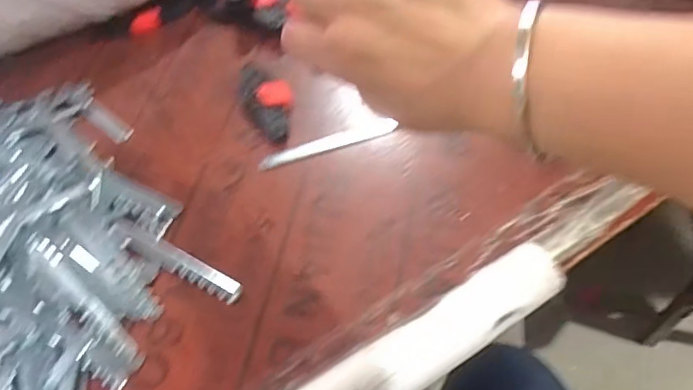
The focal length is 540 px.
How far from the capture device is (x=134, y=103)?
2.039ft

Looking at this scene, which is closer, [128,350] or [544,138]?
[544,138]

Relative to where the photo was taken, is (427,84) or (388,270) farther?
(388,270)

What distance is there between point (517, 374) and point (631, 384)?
709 mm

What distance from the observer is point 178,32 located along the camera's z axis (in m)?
0.692

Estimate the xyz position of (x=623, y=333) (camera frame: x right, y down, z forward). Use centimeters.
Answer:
(55.4, 27.6, 107.3)

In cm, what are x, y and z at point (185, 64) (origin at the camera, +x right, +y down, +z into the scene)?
(-19.6, -15.9, 65.3)

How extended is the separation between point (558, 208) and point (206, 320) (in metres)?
0.316

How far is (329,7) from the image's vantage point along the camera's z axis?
0.871ft

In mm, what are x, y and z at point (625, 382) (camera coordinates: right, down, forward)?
(557, 375, 1074)

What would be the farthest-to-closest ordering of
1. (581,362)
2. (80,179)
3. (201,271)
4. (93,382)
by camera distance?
(581,362) → (80,179) → (201,271) → (93,382)

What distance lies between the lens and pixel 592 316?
1108 mm

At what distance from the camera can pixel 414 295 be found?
0.438 m

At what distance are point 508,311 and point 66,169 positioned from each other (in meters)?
0.442

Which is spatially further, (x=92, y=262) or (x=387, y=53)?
(x=92, y=262)

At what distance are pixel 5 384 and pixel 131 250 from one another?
139 mm

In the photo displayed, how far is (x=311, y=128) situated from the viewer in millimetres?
562

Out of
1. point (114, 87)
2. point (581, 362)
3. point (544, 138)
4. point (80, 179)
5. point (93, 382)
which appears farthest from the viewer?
point (581, 362)

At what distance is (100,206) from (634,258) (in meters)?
0.980

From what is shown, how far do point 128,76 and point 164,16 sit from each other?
0.366 feet

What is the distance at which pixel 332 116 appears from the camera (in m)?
0.562

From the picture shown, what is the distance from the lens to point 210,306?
1.486 feet

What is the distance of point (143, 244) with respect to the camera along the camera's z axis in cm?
49.7
